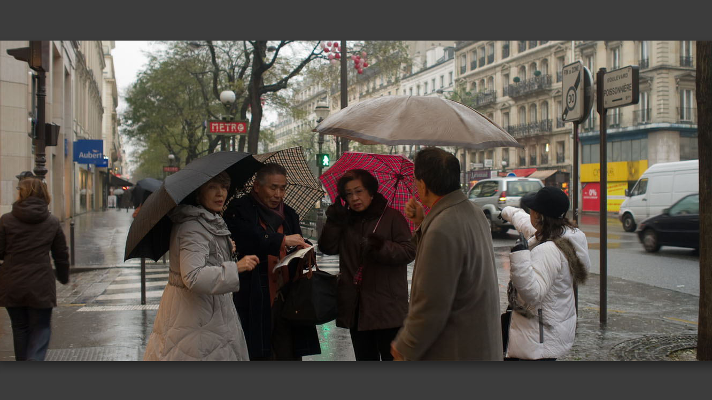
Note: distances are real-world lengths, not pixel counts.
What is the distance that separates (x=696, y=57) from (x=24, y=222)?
491 cm

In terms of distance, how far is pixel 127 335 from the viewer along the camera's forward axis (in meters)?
7.21

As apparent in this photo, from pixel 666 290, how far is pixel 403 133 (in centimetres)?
708

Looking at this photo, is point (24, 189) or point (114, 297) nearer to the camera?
point (24, 189)

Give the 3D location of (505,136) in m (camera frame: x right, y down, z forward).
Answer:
(0.90, -0.38, 4.30)

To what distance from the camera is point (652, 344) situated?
246 inches

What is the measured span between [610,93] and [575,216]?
1602 mm

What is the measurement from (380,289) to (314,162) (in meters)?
22.8

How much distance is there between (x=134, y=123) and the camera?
3488 cm

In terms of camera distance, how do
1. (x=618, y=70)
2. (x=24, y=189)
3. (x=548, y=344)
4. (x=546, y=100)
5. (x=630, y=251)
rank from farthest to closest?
1. (x=546, y=100)
2. (x=630, y=251)
3. (x=618, y=70)
4. (x=24, y=189)
5. (x=548, y=344)

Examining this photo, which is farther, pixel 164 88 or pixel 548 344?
pixel 164 88

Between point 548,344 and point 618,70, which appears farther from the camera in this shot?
point 618,70

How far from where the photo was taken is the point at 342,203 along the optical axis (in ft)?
13.9

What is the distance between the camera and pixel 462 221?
303cm

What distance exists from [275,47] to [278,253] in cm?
1134

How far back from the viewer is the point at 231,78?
23.1 meters

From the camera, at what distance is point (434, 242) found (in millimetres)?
2991

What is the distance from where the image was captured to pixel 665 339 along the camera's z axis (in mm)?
6386

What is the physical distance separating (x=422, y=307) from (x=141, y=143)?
42852mm

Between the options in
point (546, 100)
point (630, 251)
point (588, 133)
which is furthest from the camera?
point (588, 133)

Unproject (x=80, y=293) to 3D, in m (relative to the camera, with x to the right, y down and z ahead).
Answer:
(-3.75, 1.27, 9.88)

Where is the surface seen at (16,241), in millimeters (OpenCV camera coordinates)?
(-2261, 278, 4854)

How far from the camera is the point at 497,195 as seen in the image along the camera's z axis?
68.7ft
